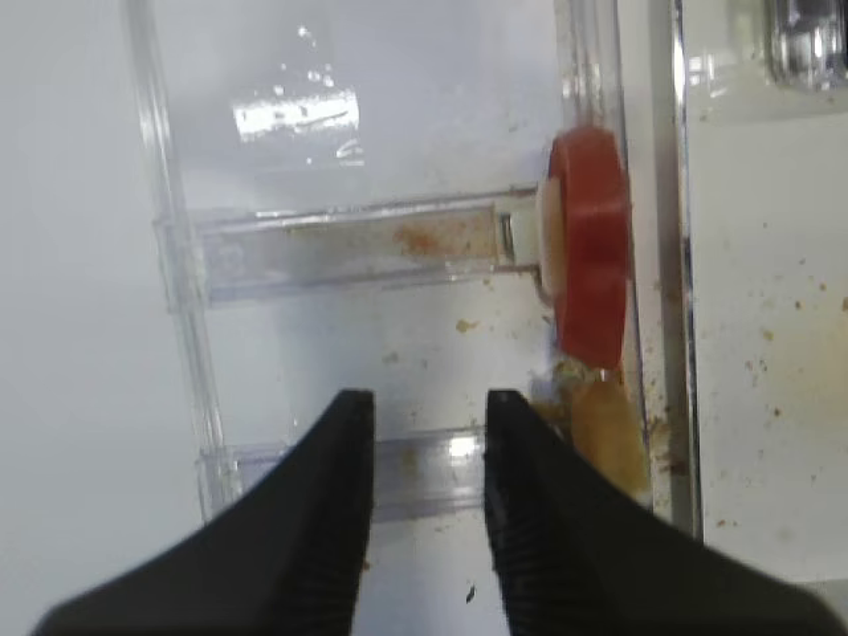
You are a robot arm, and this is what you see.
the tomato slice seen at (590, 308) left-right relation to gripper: right
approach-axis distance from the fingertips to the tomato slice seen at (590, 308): 0.080 m
